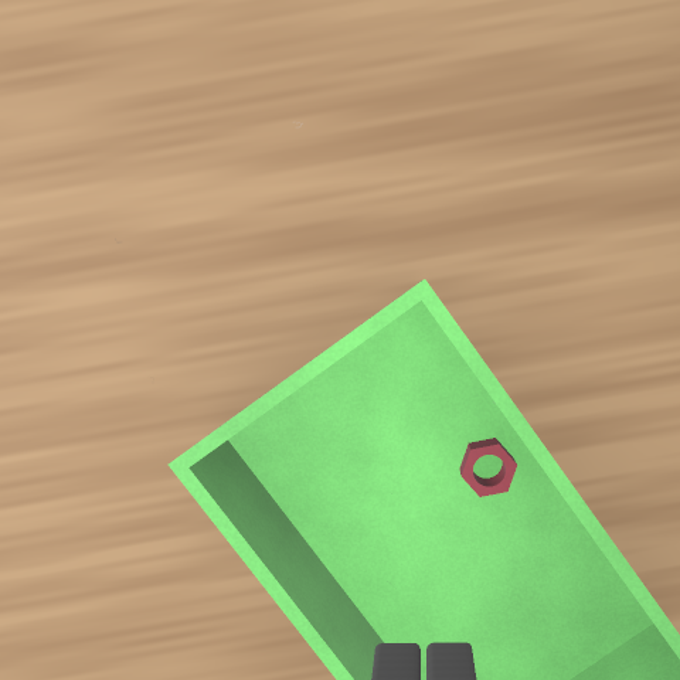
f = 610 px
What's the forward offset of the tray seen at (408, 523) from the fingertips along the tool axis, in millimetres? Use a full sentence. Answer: The forward offset of the tray seen at (408, 523) from the gripper's fingertips along the gripper's pointing direction is 56 millimetres.
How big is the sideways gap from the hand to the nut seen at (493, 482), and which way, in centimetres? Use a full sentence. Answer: Relative to the jaws, the side-to-side position of the nut seen at (493, 482) is 1.9 centimetres to the right.
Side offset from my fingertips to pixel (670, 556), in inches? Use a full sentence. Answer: To line the gripper up with pixel (670, 556), it needs to move 2.7 inches to the right.
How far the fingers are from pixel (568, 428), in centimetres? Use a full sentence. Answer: Distance from the claw tips to pixel (568, 428) is estimated at 7.8 centimetres.
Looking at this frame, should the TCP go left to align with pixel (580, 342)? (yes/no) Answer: No
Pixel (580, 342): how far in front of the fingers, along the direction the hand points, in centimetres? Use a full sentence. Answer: Measured along the approach axis, the fingertips are short of pixel (580, 342) by 5.9 centimetres.
